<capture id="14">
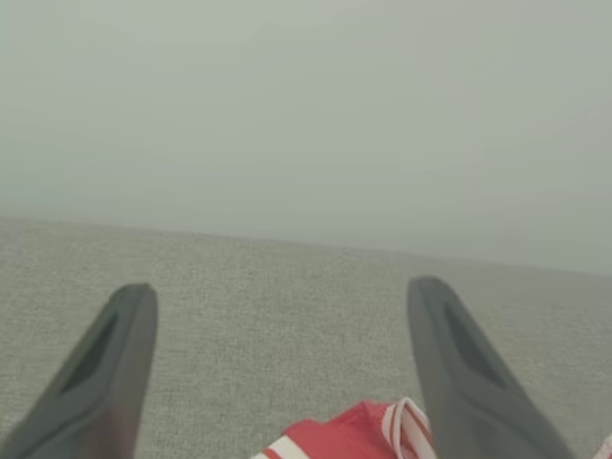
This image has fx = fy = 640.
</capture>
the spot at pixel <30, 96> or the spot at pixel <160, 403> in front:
spot at pixel <160, 403>
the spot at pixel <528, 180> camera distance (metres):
0.618
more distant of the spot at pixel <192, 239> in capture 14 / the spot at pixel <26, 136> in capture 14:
spot at pixel <26, 136> in capture 14
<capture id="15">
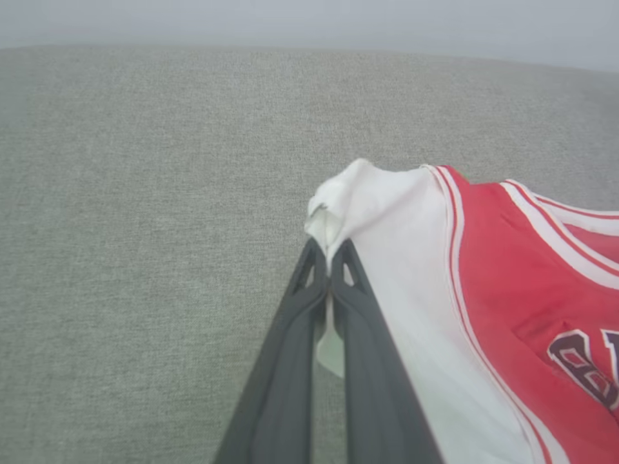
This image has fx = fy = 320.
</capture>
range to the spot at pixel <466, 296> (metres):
0.180
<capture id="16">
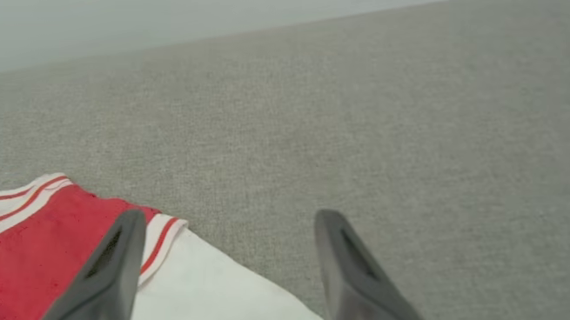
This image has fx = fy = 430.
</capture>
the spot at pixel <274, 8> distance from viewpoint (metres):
0.575
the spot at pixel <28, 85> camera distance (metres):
0.359
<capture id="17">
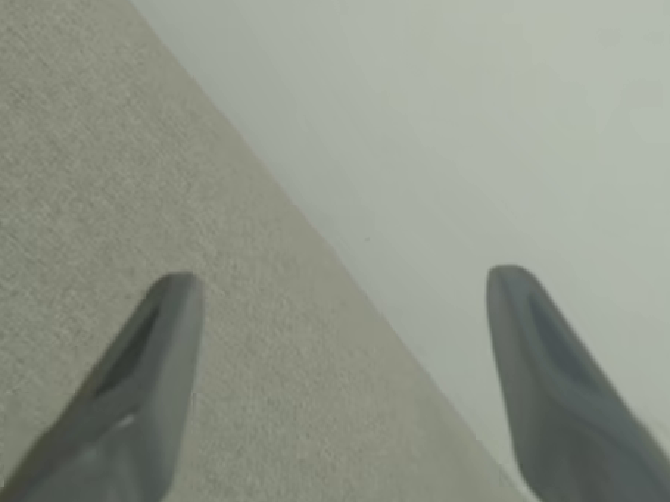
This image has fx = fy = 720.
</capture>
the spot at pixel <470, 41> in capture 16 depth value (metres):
0.352
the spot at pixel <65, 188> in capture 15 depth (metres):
0.216
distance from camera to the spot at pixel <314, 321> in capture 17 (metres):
0.407
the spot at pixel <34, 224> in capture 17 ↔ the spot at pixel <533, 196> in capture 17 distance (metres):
0.528
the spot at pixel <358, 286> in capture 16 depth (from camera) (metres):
0.084
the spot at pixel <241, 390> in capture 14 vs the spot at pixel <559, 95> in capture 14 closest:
spot at pixel <241, 390> in capture 14
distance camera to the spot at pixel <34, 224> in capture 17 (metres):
0.252
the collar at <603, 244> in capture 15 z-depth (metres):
0.200
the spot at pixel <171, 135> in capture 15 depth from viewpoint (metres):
0.242
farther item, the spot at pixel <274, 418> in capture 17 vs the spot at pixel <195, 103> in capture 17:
spot at pixel <195, 103> in capture 17
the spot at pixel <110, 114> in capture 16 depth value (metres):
0.300
